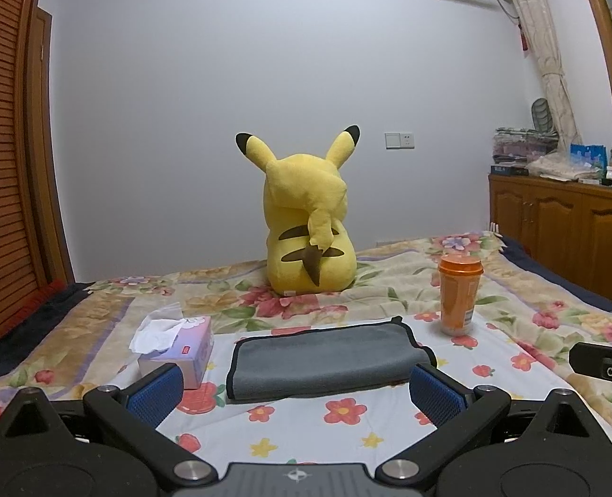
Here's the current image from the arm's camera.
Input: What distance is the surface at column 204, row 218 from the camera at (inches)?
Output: 71.7 inches
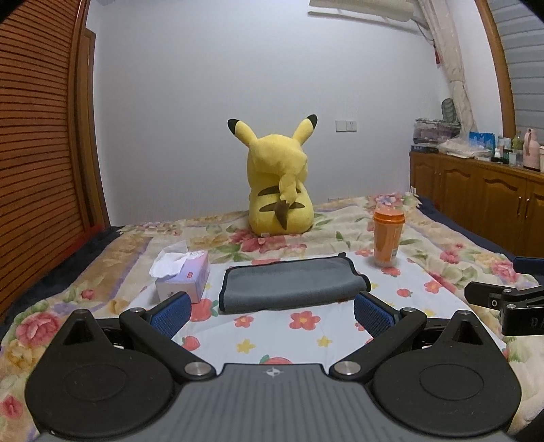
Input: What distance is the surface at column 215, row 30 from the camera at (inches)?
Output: 54.7 inches
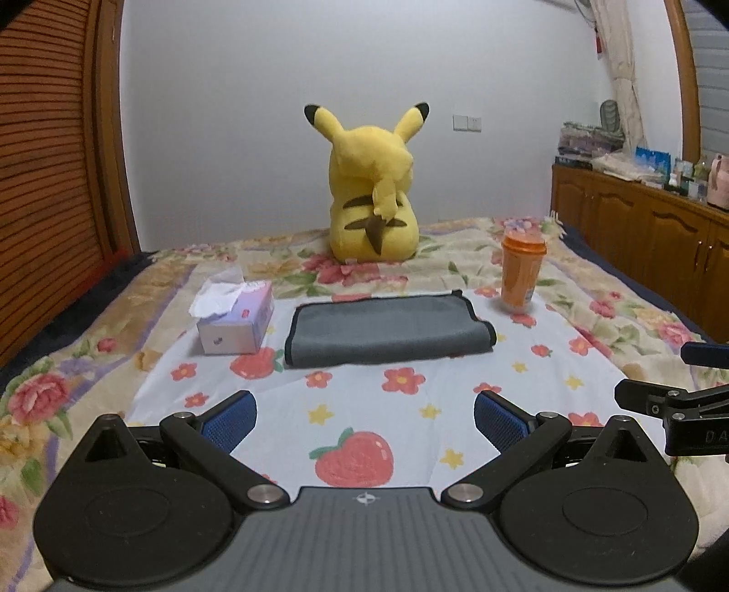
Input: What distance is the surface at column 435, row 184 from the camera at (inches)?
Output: 69.4 inches
